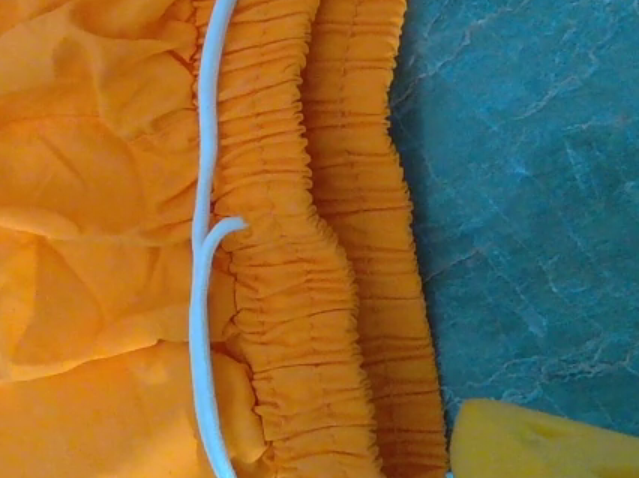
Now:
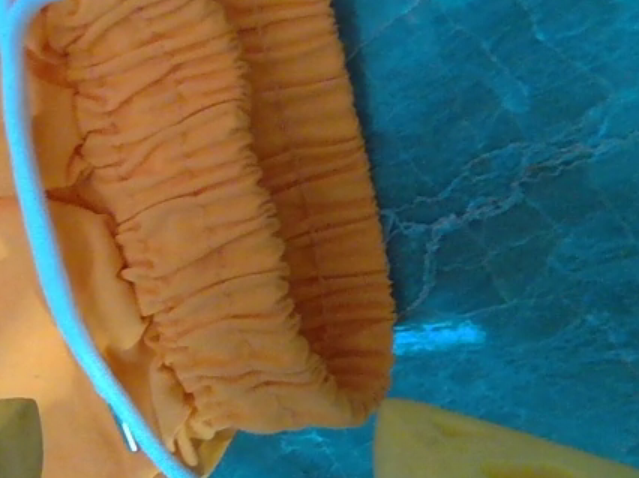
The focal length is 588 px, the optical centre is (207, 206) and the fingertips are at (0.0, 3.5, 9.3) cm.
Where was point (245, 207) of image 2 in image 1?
[350, 380]
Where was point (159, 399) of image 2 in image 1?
out of view
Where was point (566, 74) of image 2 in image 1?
[571, 316]
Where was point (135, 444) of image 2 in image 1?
out of view
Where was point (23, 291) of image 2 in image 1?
[175, 409]
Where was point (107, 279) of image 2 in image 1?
[243, 411]
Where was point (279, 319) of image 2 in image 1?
[368, 459]
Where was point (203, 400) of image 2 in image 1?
out of view
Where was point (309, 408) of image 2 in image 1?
out of view
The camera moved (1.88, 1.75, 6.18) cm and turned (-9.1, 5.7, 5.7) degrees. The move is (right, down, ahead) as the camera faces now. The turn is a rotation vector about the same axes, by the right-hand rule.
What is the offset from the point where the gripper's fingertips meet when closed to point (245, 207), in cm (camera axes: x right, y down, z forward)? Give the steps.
Same point in image 1: (350, 380)
Lens distortion: small
Without the rotation = (350, 380) rotated by (9.1, -5.7, -5.7) degrees = (297, 269)
Disparity in y = 269 − 207 = 62 px
Pixels from centre = 269 − 206 = 63 px
Depth = (focal length × move down − pixels from centre × move ahead) ÷ disparity = (588 × 1.75 − 63 × 6.18) ÷ 62 = (1029 − 389.34) ÷ 62 = 639.66 ÷ 62 = 10.3 cm
Right of the camera = (x − centre x) × depth ÷ focal length = (245 − 207) × 10.3 ÷ 588 = 0.7 cm
Down from the camera = (y − centre y) × depth ÷ focal length = (207 − 206) × 10.3 ÷ 588 = 0.0 cm
Offset = (right, down, depth) − fingertips = (0.7, 0.0, 10.3) − (0.0, 3.5, 9.3) = (0.7, -3.5, 1.0) cm
If I closed now, would that point be between the fingertips? no
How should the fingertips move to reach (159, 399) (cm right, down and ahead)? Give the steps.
Same point in image 1: out of view, so can't triangulate
Estimated depth ≈ 12.7 cm
Right of the camera = (x − centre x) × depth ÷ focal length = (159 − 207) × 12.7 ÷ 588 = -1.0 cm
Down from the camera = (y − centre y) × depth ÷ focal length = (399 − 206) × 12.7 ÷ 588 = 4.2 cm
Offset = (right, down, depth) − fingertips = (-1.0, 4.2, 12.7) − (0.0, 3.5, 9.3) = (-1.0, 0.7, 3.4) cm
If I closed now, would that point be between the fingertips? no
